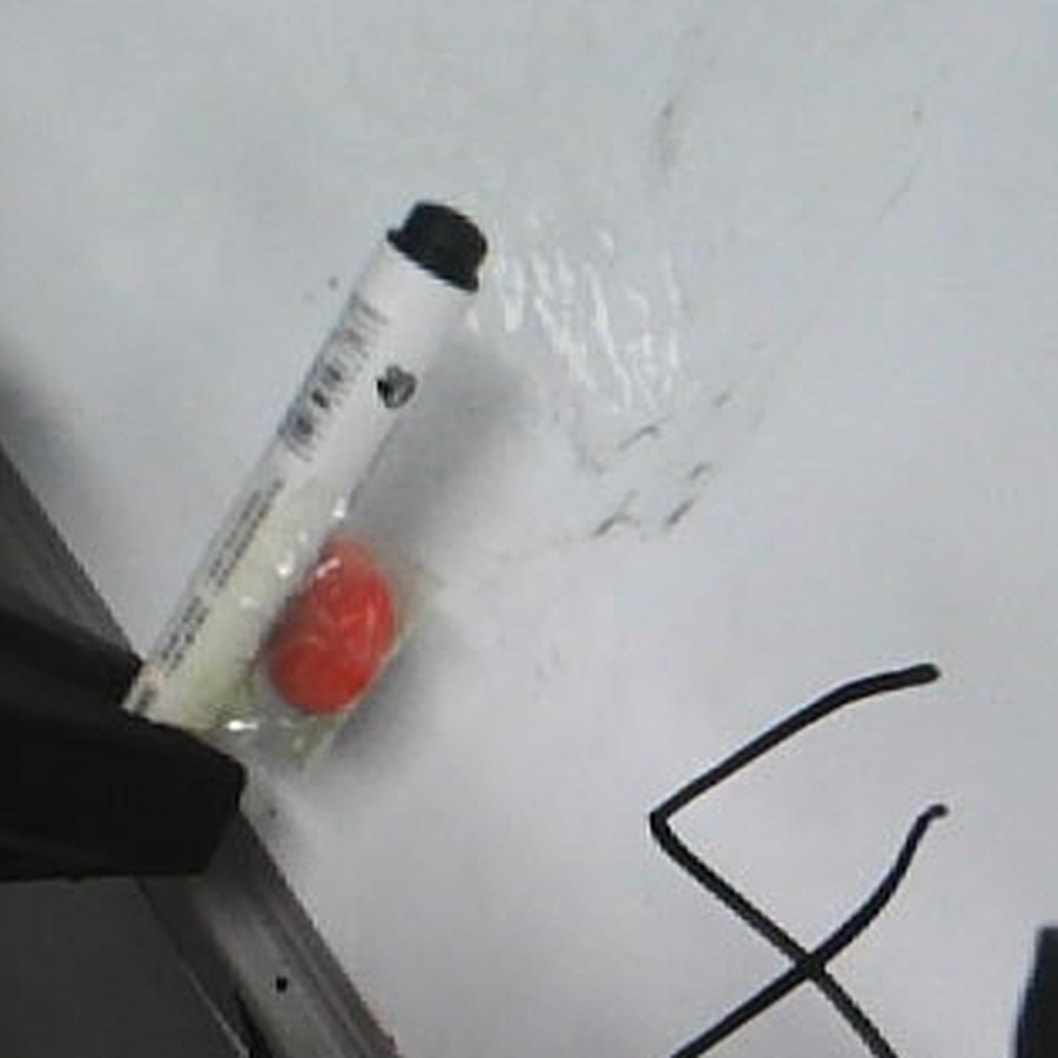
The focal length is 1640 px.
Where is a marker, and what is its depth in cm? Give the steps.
Position in the image: (419, 288)
Endpoints: (158, 718), (460, 212)
Size in the image = sqrt((460 - 158)^2 + (718 - 212)^2) = 589 px
Real size ≈ 9.1 cm
Distance = focal length * real size / size in the image = 1640 * 9.1 / 589 = 25.3 cm
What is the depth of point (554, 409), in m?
0.285
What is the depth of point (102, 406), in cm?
35.0
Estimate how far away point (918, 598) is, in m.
0.244
